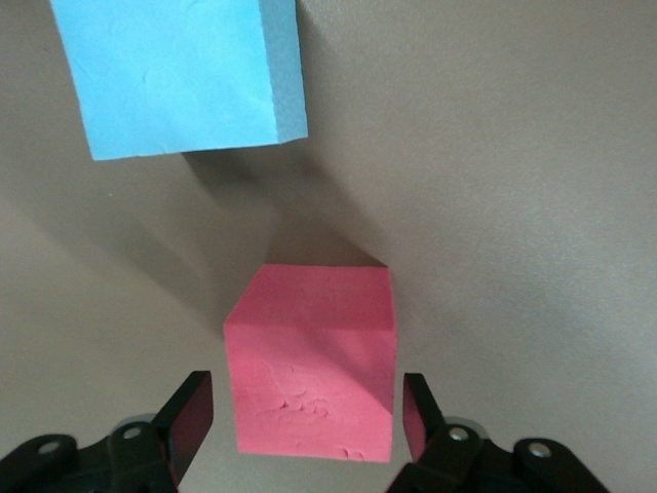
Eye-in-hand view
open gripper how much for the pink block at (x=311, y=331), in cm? Looks like 6.1 cm.
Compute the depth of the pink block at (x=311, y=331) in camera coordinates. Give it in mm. It's about 141 mm away.
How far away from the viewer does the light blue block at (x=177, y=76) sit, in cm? I'd say 11.6 cm.
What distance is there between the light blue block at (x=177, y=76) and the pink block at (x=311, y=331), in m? Roughly 0.092 m in a straight line.
